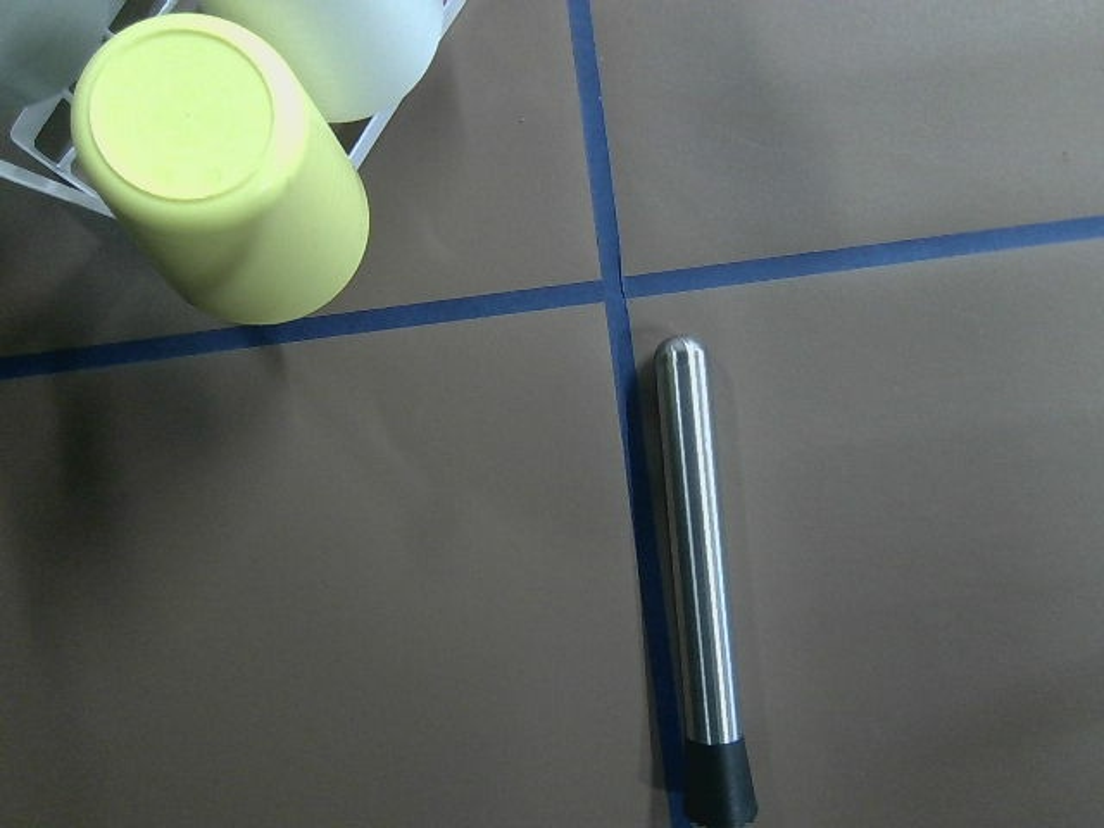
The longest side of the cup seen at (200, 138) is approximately 0.094 meters.
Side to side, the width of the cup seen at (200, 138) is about 0.058 meters.
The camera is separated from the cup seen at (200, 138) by 0.198 meters.
